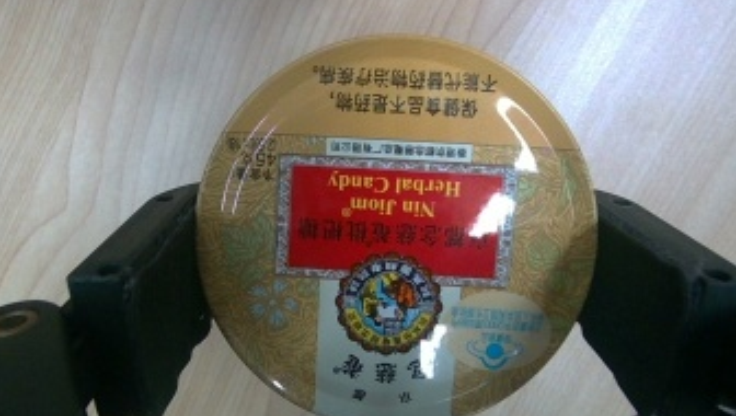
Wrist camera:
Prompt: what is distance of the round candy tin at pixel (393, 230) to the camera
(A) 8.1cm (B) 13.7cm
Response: A

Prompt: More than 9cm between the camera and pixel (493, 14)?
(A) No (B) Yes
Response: B

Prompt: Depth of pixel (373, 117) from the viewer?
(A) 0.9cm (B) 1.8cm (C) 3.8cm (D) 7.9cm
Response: D

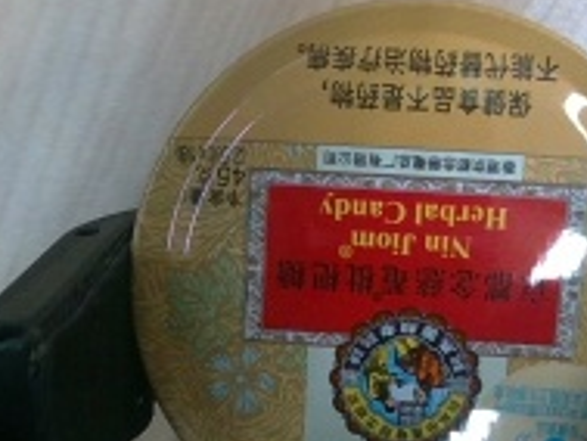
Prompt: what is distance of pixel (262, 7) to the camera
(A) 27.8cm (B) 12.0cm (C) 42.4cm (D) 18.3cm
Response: B

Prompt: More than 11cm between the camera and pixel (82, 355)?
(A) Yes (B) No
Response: B

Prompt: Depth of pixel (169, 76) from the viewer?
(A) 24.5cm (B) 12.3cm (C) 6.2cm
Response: B

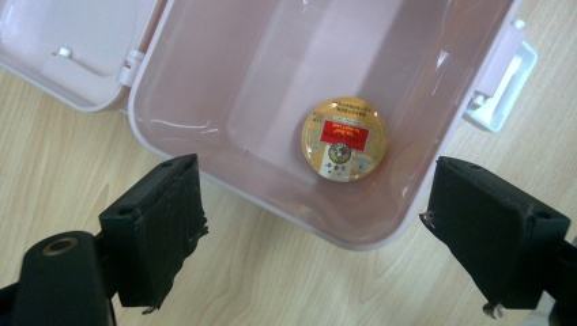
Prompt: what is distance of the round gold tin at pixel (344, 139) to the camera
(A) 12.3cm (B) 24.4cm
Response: B

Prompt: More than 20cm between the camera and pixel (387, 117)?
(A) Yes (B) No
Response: A

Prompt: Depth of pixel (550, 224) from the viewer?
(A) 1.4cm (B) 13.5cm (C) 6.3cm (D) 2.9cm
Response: C

